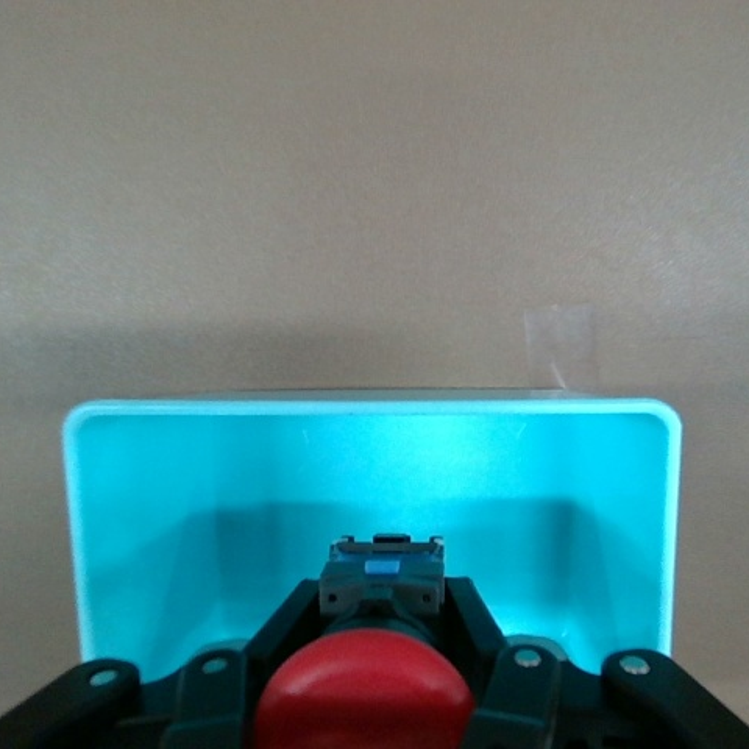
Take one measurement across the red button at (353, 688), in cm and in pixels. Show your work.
Physical size ≈ 3.4 cm
Edges: (266, 688), (467, 688)
Apparent size = 467 - 266 = 201 px
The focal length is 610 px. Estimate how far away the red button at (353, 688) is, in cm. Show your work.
Distance = focal length * physical size / apparent size = 610 * 3.4 / 201 = 10.3 cm
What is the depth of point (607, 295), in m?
0.204
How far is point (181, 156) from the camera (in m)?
0.199
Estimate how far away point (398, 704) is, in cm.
10.1
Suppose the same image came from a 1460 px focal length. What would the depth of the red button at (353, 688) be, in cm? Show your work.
Distance = focal length * physical size / apparent size = 1460 * 3.4 / 201 = 24.7 cm
